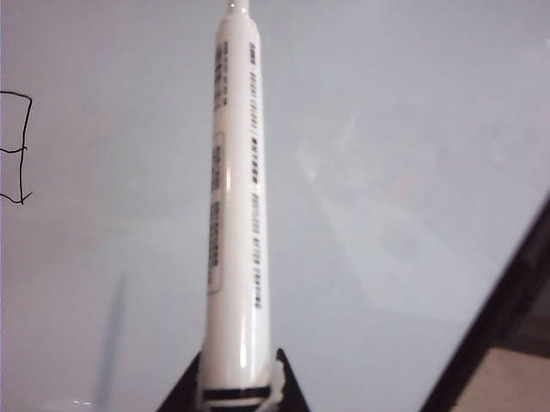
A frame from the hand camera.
**Question:** Work out how far the surface at (376, 165) is from the camera's viewpoint.
**Answer:** 45.6 centimeters

**Question:** Find the depth of the surface at (166, 221).
**Answer:** 47.0 centimeters

**Question:** What's the distance from my viewpoint to the surface at (375, 98)?
**Answer:** 42.6 centimeters

**Question:** What's the distance from my viewpoint to the surface at (473, 301)?
**Answer:** 54.0 centimeters

**Question:** For the log: distance between the surface at (298, 110) and the surface at (375, 98)?
**Answer:** 8.5 centimeters

**Question:** Give me the depth of the surface at (298, 110).
**Answer:** 42.7 centimeters

**Question:** Depth of the surface at (372, 40) from the viewer?
**Answer:** 39.9 centimeters

